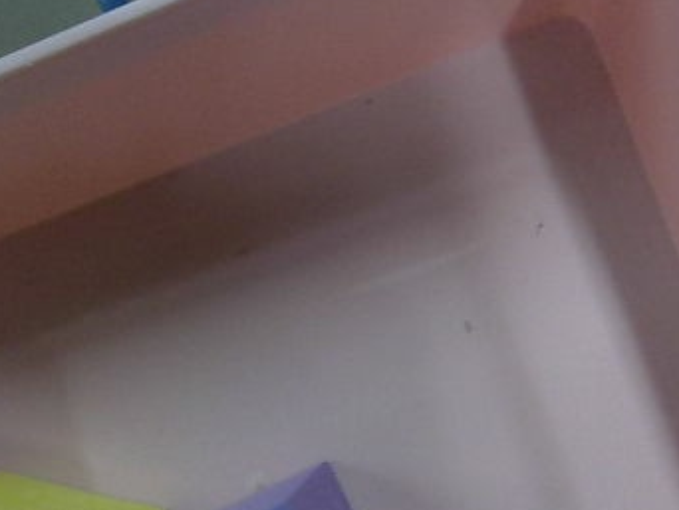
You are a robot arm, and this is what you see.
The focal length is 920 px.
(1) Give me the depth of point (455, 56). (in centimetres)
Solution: 30.3 centimetres
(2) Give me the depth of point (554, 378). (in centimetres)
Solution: 28.9 centimetres
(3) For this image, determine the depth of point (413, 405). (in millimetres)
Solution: 297 millimetres
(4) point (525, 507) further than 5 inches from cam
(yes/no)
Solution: yes
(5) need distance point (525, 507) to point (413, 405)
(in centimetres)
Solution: 4.7 centimetres
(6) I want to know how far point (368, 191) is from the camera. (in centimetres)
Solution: 30.5 centimetres
